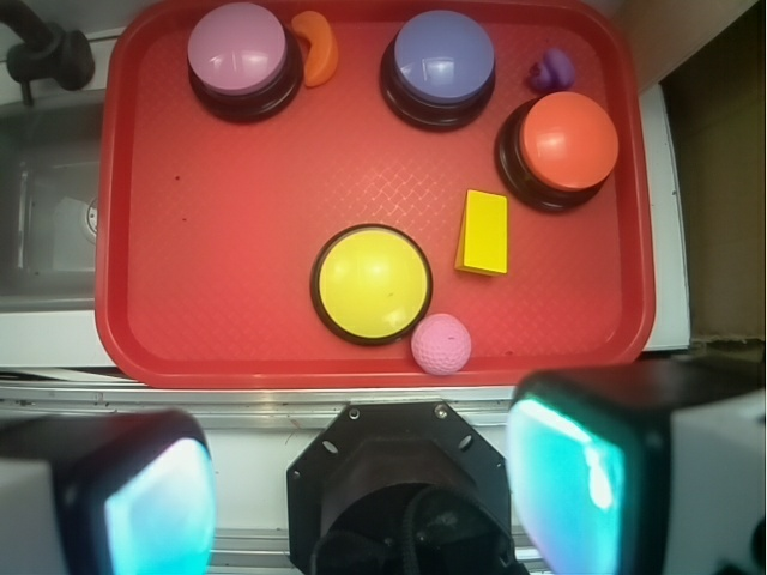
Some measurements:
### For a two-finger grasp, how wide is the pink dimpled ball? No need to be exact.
40 millimetres

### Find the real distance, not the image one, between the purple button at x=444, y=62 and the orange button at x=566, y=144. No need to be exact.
99 millimetres

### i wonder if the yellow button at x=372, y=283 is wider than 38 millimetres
yes

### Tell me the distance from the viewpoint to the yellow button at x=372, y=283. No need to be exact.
257 millimetres

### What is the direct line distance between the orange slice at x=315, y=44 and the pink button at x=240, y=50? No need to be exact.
58 millimetres

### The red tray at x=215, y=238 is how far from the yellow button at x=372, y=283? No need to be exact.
124 millimetres

